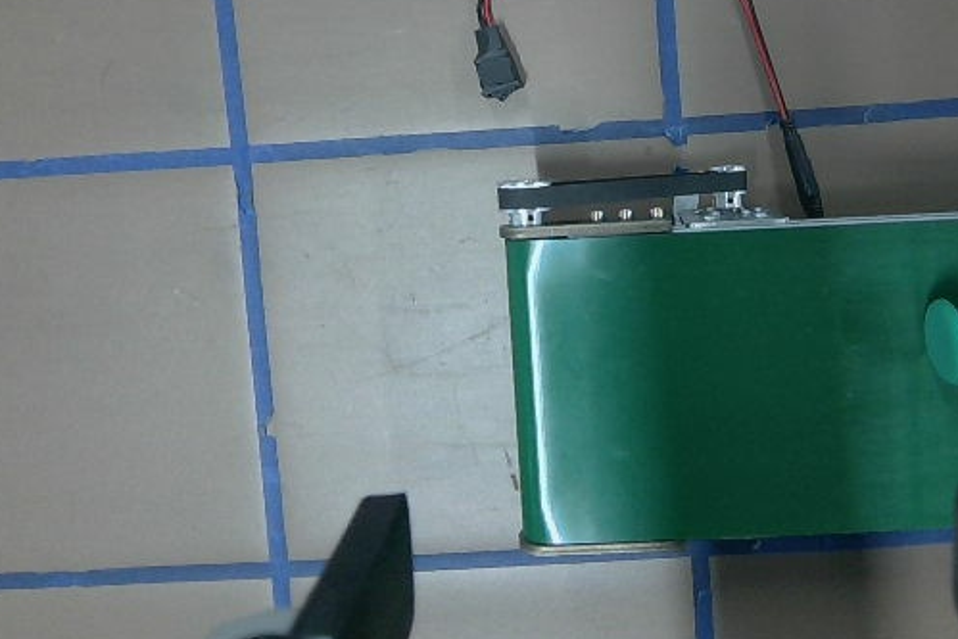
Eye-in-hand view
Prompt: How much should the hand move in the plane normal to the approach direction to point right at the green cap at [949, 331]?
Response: Right: 14.2 centimeters / down: 3.5 centimeters.

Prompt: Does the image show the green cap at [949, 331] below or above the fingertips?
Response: Above.

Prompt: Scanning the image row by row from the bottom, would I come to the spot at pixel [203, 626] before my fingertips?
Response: Yes.

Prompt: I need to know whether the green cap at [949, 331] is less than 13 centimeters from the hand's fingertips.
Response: No.

